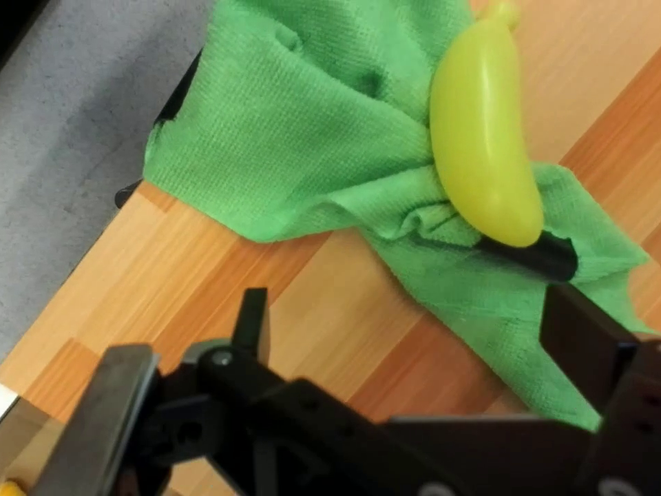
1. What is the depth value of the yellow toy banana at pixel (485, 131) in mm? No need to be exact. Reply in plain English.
Maybe 180 mm.
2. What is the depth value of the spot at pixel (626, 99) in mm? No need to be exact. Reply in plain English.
Maybe 217 mm.
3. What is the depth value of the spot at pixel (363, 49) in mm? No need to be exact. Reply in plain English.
Maybe 191 mm.
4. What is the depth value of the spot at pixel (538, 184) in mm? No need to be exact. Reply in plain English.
Maybe 206 mm.
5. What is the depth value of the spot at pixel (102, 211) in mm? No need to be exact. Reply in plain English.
Maybe 744 mm.
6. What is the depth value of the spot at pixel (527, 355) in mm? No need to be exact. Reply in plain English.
Maybe 226 mm.
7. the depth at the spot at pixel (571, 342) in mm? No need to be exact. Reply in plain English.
147 mm from the camera.
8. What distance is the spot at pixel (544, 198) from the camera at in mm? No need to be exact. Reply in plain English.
Somewhere near 210 mm.
